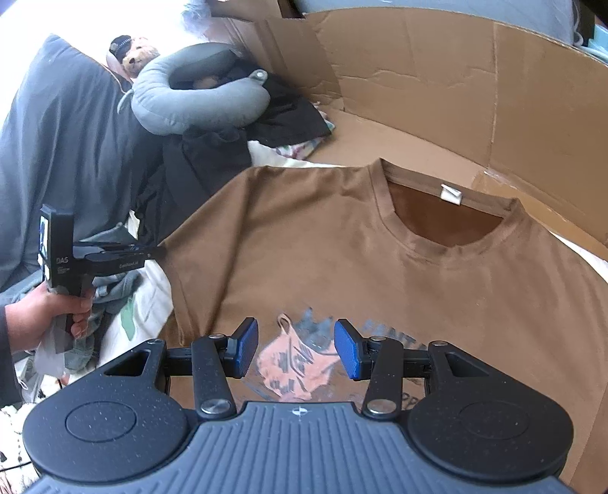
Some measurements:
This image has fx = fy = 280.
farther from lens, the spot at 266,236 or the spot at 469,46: the spot at 266,236
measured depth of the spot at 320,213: 377 mm
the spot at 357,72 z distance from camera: 401 mm
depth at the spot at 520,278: 241 mm
